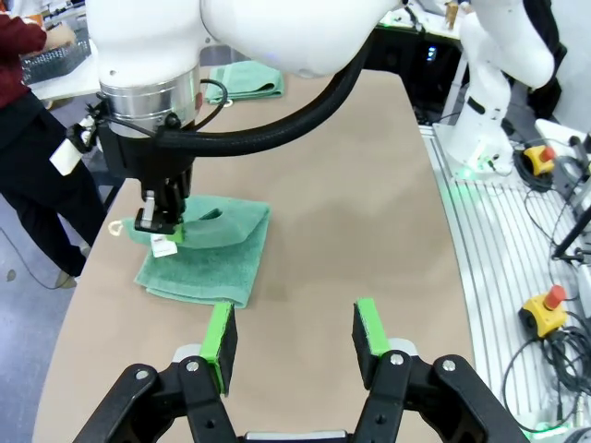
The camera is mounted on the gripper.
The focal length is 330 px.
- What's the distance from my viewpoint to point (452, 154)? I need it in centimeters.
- 83 centimeters from the camera.
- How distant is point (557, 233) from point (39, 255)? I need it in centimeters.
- Looks like 226 centimeters.
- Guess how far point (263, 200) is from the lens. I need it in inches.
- Roughly 22 inches.
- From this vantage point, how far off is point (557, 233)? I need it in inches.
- Close to 28 inches.
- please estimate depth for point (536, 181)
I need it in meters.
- About 0.79 meters.
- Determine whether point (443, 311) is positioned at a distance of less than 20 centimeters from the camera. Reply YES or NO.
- NO
